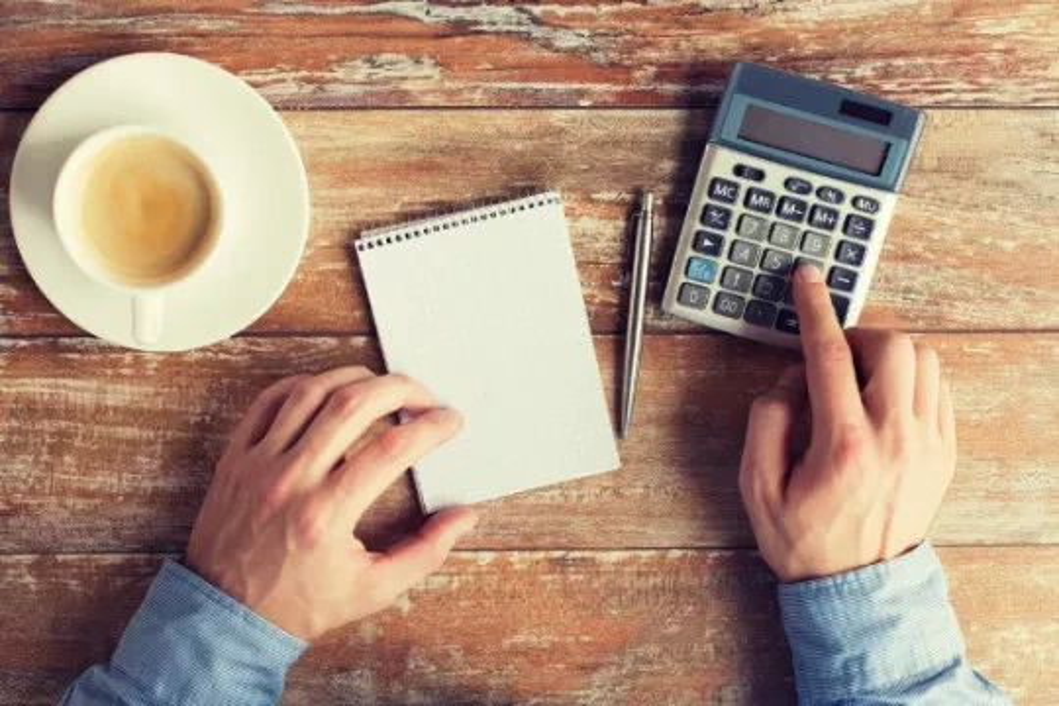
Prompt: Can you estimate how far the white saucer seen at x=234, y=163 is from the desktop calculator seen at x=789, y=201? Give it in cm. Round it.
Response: ~29 cm

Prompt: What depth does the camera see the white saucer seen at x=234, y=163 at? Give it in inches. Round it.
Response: Somewhere near 35 in.

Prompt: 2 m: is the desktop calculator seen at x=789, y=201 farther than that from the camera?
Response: no

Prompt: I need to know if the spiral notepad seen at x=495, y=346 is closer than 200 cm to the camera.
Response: yes

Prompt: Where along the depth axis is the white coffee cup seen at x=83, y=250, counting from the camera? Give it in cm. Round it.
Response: The camera is 86 cm from the white coffee cup seen at x=83, y=250.

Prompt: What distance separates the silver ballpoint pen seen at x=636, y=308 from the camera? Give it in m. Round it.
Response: About 0.92 m.

